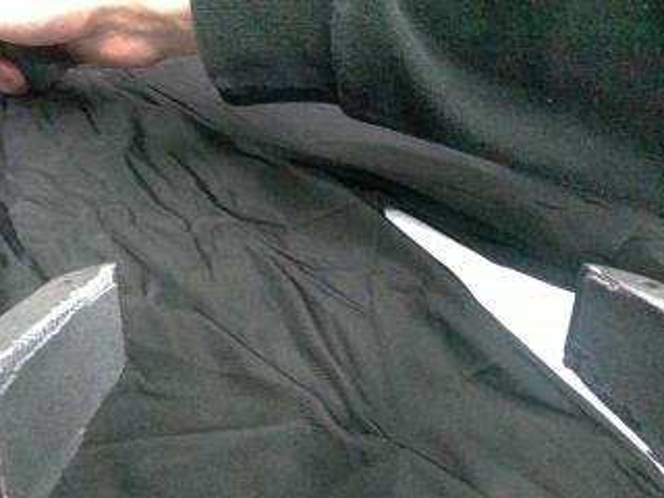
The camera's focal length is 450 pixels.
Q1. Camera distance of the point at 235,272? Reply in plain English.
A1. From the viewpoint of this photo, the point at 235,272 is 18.3cm away.

Q2. Depth of the point at 21,229 from the viewer? Reply in plain English.
A2. The point at 21,229 sits 17.3cm from the camera.

Q3. What's the camera's distance to the point at 490,434? Reply in plain English.
A3. The distance from the camera to the point at 490,434 comes out to 15.4cm.

Q4. How much farther from the camera is the point at 534,420 than the point at 220,449? Reply in plain English.
A4. From the camera, the point at 534,420 is more distant than the point at 220,449 by 2.8cm.

Q5. what is distance between the point at 21,229 and the point at 220,449
Reply in plain English.
A5. The point at 220,449 lies at a distance from the point at 21,229 of about 12.1cm.

Q6. If you stretched a string from the point at 540,297 straight to the point at 534,420, how long would it be? Reply in plain English.
A6. As the crow flies, the point at 540,297 to the point at 534,420 is 7.1cm.

